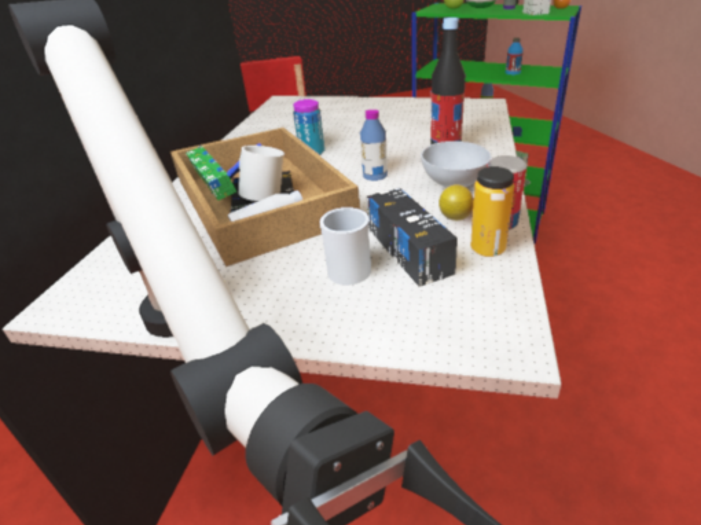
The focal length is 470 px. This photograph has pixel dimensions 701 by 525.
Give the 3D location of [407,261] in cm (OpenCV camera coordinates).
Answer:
(9.0, -0.2, 73.0)

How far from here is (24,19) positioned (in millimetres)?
484

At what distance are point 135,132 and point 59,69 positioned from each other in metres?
0.115

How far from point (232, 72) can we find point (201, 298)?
133.2 centimetres

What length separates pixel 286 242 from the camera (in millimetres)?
833

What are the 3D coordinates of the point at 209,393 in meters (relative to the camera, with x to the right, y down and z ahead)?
(-0.098, 0.092, 0.341)

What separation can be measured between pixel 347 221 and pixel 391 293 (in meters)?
0.135

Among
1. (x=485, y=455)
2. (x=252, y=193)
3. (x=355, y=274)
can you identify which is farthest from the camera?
(x=485, y=455)

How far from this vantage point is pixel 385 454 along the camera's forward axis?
0.298 meters

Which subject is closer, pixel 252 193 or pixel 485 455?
pixel 252 193

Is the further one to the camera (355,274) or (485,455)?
(485,455)

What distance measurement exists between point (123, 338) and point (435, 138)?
76.1 cm

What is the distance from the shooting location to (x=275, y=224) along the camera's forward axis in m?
0.804

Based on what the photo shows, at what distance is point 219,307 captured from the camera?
38.5cm

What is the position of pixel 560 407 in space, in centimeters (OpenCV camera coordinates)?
(67.6, 46.6, 148.5)

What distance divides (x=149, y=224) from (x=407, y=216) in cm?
43.4

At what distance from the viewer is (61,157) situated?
91.0 centimetres

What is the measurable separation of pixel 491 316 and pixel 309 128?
665 millimetres

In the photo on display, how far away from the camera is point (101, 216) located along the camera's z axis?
1.022 meters

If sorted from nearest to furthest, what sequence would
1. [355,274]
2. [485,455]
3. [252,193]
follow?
[355,274], [252,193], [485,455]

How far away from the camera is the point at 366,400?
5.175 feet

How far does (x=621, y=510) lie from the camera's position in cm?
122.3
